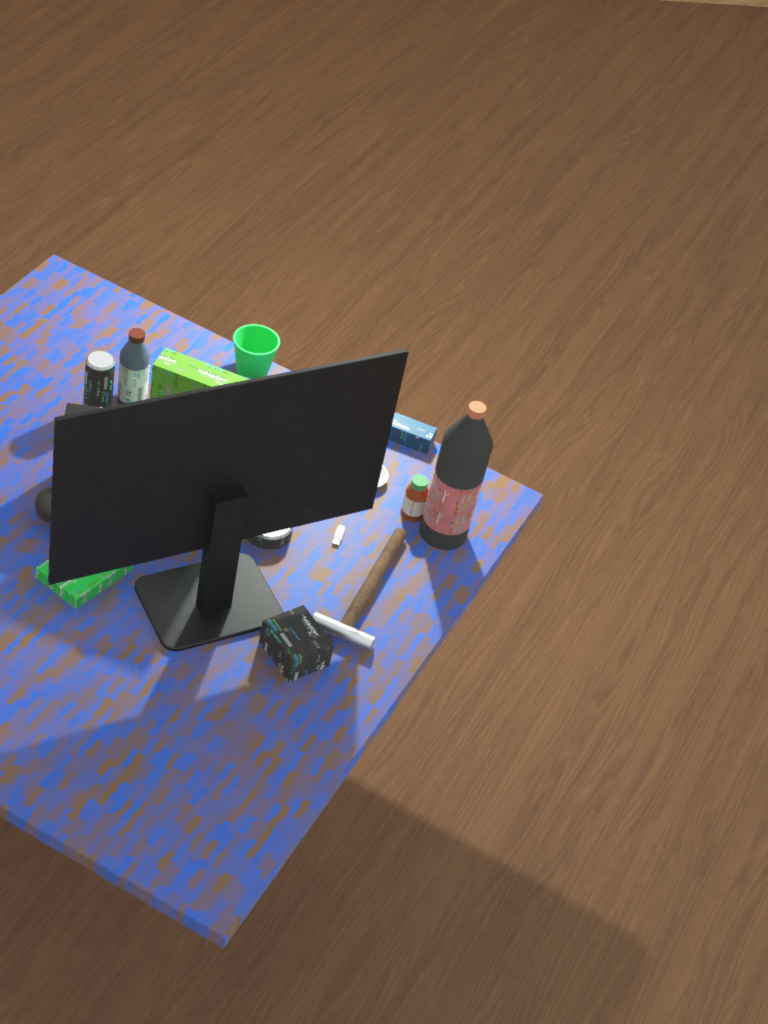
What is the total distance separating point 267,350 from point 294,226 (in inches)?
62.77

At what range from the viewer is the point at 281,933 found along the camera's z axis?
3.255 metres

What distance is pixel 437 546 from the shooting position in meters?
3.073

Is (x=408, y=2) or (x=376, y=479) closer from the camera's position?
(x=376, y=479)

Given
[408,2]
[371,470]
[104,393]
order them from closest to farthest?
[371,470], [104,393], [408,2]

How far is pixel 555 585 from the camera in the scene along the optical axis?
13.198 ft

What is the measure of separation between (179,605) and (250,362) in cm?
60.5

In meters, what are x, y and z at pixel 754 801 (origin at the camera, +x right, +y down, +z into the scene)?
(0.798, 0.624, 3.669)

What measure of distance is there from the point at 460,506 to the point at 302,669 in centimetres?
42.9

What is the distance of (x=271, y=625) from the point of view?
9.219ft

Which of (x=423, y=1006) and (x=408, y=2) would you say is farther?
(x=408, y=2)

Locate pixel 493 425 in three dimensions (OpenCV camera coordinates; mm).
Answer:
(282, -223, 4387)

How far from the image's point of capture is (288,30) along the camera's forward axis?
559.4cm

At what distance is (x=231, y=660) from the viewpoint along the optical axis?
2817 millimetres

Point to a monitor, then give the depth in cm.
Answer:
[217,485], 268.4 cm

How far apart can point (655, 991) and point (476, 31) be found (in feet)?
11.752

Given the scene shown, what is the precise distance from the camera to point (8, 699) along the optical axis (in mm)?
2687

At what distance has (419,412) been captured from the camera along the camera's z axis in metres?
4.374
